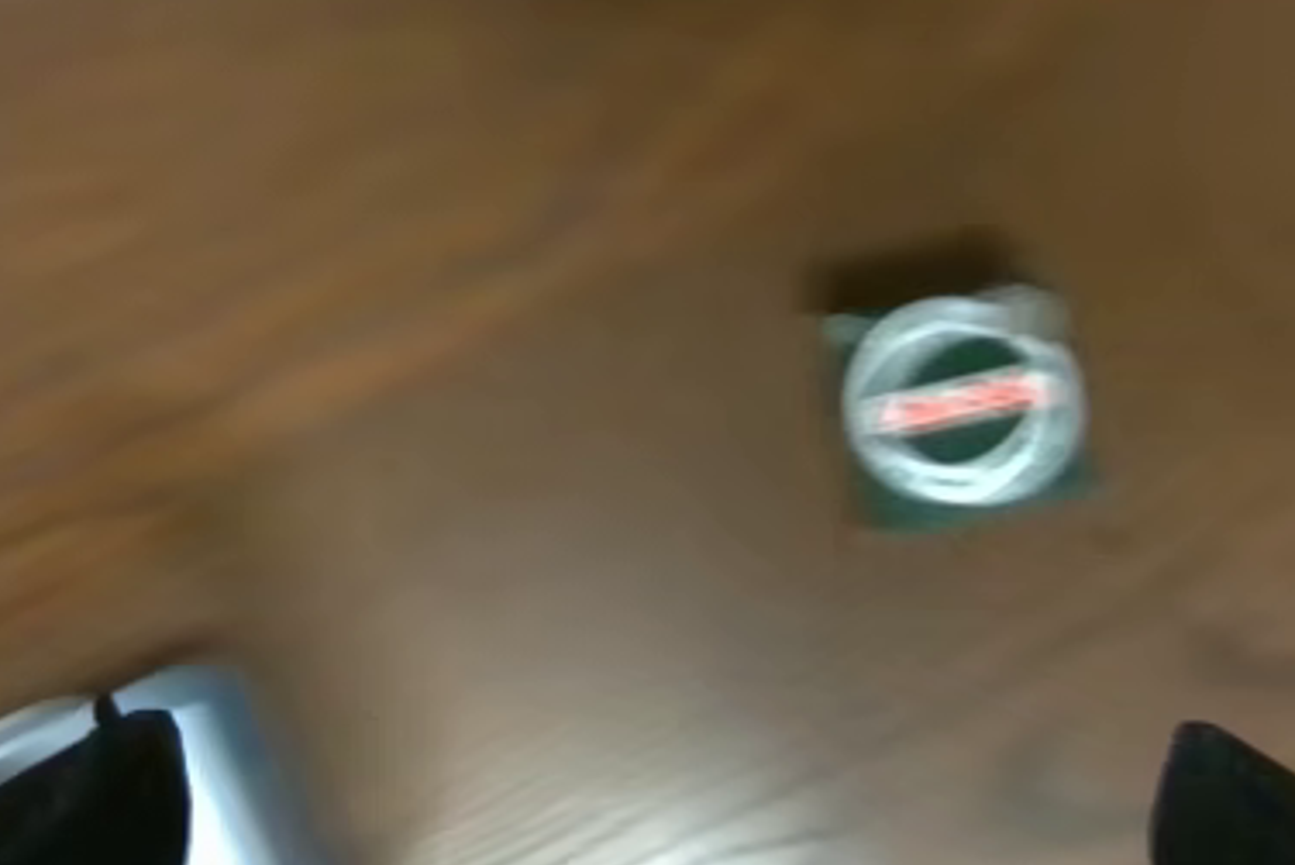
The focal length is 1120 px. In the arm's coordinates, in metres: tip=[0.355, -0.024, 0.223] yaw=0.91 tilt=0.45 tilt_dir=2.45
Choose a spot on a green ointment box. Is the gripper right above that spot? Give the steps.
Green ointment box: at (959, 380)
Where the gripper would land: (659, 538)
Error right in the image ≈ 0.080 m
Error up in the image ≈ 0.045 m
Image right, in the arm's axes = (cos(yaw), sin(yaw)) = (cos(0.91), sin(0.91)) = (0.614, 0.790)
Image up, in the arm's axes = (-sin(yaw), cos(yaw)) = (-0.790, 0.614)
Move = error right · image right + error up · image up = 0.080 · (0.614, 0.790) + 0.045 · (-0.790, 0.614) = (0.014, 0.091) m
New position = tip + move = (0.355, -0.024) + (0.014, 0.091) = (0.369, 0.067) m
Distance to move = √(0.014² + 0.091²) = 0.092 m
Lined up (within 0.02 m)? 0.092 ≥ 0.02, so no
